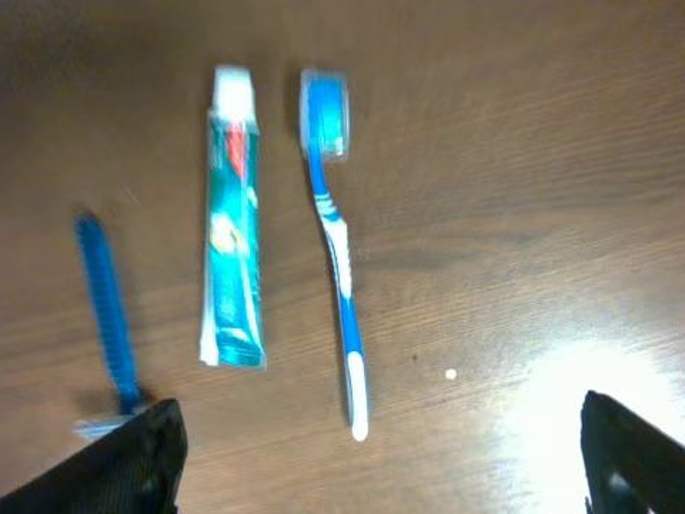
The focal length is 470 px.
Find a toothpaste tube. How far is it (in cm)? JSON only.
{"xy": [231, 306], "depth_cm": 23.5}
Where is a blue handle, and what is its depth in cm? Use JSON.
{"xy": [89, 230], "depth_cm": 24.2}
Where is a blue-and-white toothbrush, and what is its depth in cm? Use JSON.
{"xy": [323, 120], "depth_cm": 22.5}
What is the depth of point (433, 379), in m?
0.254
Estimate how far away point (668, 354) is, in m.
0.254
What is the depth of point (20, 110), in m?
0.238
